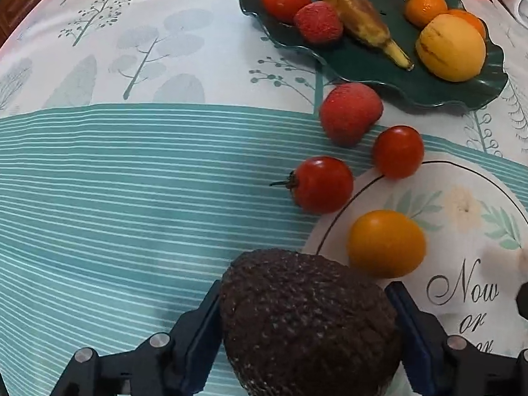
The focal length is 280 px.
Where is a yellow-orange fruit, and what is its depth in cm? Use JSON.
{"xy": [386, 242], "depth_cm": 11.4}
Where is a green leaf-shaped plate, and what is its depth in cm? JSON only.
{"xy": [456, 88], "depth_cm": 17.1}
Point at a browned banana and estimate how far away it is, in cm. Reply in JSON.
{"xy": [359, 10], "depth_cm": 14.7}
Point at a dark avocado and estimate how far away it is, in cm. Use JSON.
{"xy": [308, 337], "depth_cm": 7.2}
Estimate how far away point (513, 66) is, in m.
0.23
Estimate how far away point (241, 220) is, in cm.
13.4
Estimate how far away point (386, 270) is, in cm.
11.7
